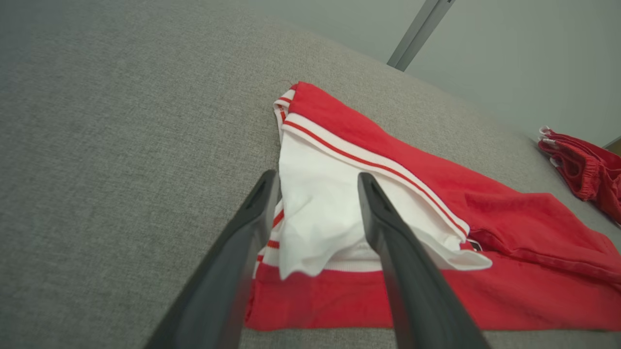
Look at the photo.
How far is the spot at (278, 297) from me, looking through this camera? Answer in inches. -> 5.1
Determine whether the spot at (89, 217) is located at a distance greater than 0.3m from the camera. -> No.
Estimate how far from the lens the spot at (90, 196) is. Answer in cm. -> 12.0
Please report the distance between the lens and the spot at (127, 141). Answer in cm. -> 14.2
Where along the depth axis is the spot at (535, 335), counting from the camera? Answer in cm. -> 17.4
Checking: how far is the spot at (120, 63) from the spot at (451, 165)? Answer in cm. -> 30.7
